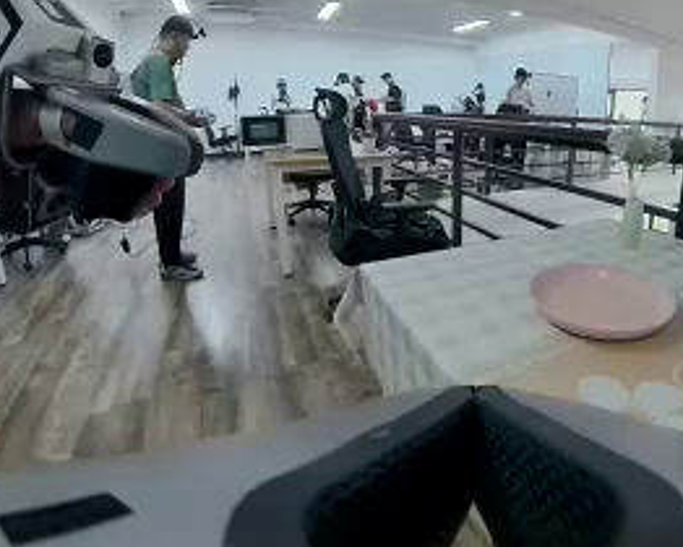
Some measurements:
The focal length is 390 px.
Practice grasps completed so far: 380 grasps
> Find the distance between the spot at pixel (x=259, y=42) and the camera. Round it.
around 18 ft
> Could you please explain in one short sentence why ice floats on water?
Ice floats because it is less dense than liquid water.
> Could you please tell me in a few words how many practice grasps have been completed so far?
380 grasps
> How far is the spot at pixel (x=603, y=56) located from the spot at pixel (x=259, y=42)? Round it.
around 17 ft
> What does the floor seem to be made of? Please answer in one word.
Wood
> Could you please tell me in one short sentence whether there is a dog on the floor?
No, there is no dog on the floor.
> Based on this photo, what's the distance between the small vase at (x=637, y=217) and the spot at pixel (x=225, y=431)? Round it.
around 5 ft
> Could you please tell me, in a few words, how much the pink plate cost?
I can't tell from the photo.
